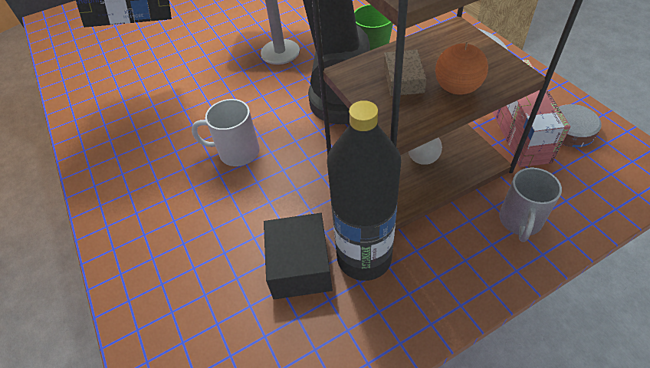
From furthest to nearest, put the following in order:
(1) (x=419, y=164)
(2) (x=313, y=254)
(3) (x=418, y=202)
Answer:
(1) (x=419, y=164)
(3) (x=418, y=202)
(2) (x=313, y=254)

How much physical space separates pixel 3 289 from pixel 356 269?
4.413 ft

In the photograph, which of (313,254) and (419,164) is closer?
(313,254)

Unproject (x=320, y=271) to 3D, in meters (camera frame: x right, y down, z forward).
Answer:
(-0.006, 0.123, 0.632)

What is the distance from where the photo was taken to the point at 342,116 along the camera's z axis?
87.9cm

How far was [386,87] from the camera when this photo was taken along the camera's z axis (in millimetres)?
648

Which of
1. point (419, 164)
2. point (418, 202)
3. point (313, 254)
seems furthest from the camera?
point (419, 164)

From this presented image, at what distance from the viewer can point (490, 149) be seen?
31.93 inches

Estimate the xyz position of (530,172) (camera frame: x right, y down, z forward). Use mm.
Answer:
(319, -17, 694)

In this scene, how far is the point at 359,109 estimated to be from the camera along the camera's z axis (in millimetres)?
472

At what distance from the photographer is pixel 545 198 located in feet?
2.328

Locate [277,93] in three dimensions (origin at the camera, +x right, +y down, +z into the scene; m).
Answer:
(-0.103, -0.198, 0.974)

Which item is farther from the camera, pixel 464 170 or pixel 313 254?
pixel 464 170

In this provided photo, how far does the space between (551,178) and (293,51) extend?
63.5 cm

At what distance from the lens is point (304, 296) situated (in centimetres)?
67.9

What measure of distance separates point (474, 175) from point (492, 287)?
0.657ft

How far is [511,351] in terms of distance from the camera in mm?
1209

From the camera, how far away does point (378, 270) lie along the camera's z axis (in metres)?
0.669

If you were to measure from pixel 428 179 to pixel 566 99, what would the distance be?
367mm

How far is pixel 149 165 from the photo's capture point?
86.9cm

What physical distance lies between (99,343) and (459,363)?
0.914 meters

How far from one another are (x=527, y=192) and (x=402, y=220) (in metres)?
0.209

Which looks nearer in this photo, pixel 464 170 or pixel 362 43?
pixel 464 170
